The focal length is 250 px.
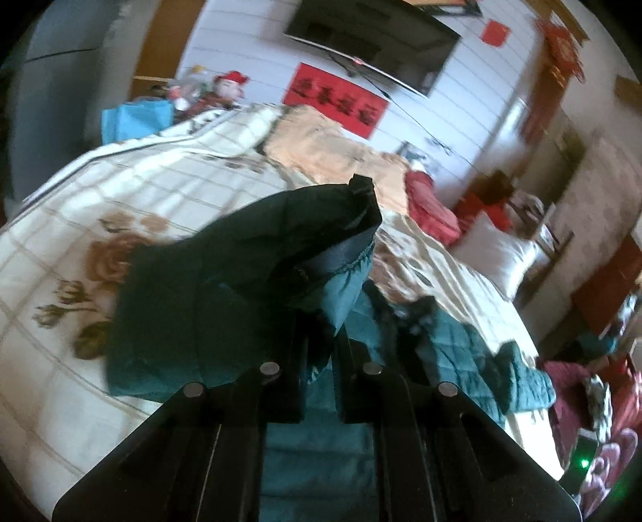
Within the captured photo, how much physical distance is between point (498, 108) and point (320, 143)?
1.102 meters

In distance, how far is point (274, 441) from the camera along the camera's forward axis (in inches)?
6.98

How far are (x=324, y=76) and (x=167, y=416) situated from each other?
1.323 m

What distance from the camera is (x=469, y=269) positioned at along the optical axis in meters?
0.797

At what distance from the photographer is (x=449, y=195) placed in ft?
4.201

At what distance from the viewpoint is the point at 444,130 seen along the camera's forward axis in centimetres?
106.3

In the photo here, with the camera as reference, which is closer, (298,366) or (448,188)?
(298,366)

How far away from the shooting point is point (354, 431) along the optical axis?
20.7 cm

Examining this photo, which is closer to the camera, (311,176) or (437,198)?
(311,176)

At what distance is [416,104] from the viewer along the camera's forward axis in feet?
3.282

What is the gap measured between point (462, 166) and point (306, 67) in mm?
1003

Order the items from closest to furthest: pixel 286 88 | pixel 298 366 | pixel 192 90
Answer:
pixel 298 366 < pixel 192 90 < pixel 286 88

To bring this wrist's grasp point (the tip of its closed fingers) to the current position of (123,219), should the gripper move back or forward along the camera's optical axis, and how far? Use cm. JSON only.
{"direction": "forward", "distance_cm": 18.7}

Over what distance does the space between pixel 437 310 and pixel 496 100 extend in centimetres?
137.1

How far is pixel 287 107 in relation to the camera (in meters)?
1.010

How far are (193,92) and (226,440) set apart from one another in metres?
1.173

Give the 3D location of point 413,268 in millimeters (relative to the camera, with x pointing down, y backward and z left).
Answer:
(17, -599, -245)

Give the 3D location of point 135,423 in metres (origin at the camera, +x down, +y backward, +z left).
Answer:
(0.154, -0.147, 0.174)

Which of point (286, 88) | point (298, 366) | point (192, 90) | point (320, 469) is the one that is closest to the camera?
point (298, 366)

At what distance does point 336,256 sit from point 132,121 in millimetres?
974

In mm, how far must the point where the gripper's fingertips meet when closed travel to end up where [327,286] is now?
39

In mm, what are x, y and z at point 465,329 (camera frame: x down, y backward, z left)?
(137, -426, -301)

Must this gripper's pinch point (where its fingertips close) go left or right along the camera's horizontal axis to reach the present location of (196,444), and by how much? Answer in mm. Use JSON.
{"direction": "left", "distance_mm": 30}

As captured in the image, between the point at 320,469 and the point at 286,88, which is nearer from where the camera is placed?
the point at 320,469

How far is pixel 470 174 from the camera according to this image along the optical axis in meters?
1.191

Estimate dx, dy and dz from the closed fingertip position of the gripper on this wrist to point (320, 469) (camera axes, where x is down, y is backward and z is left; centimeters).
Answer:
(15.3, -3.5, -0.3)

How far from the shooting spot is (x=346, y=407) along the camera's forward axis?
6.3cm
